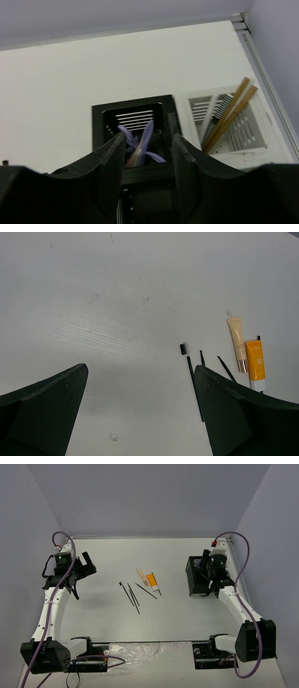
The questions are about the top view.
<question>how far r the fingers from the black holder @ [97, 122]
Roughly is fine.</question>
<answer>10 cm from the fingertips.</answer>
